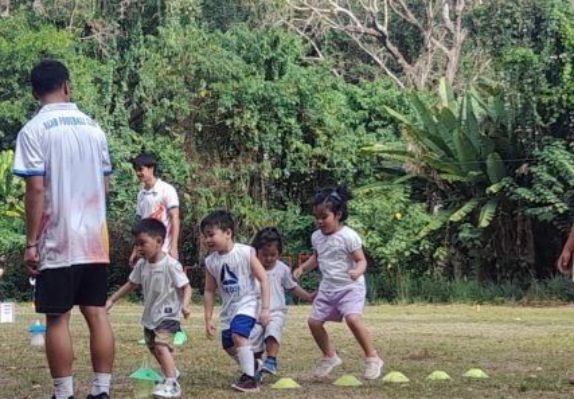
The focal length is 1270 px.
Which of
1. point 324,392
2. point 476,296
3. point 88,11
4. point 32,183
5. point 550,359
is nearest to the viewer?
point 32,183

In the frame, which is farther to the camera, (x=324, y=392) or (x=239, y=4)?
(x=239, y=4)

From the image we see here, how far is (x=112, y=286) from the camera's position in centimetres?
3545

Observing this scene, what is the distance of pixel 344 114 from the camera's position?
3447 centimetres

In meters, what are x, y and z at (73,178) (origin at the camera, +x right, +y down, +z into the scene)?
(-1.35, -0.14, 7.99)

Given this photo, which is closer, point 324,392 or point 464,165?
point 324,392

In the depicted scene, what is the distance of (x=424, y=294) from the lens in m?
30.7

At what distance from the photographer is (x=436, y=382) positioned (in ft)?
34.3

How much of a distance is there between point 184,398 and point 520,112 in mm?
23236

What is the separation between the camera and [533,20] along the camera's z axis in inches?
1285

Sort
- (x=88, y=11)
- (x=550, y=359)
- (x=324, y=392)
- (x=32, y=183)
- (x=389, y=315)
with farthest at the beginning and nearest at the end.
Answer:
(x=88, y=11), (x=389, y=315), (x=550, y=359), (x=324, y=392), (x=32, y=183)

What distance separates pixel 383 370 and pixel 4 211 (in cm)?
2510

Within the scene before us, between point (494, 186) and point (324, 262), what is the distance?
20.3 meters

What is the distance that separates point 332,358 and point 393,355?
2636 millimetres

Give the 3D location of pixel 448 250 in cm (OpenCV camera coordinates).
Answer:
(387, 123, 3143)

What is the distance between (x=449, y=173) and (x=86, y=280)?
24.0 meters

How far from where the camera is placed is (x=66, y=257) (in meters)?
7.93

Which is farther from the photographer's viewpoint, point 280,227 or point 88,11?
point 88,11

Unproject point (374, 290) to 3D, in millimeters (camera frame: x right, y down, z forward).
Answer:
(2103, 2222, 31436)

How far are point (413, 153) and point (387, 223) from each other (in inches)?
81.5

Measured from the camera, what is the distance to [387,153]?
107ft

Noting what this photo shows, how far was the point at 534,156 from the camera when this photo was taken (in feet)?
100

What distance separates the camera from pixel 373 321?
21.4 meters
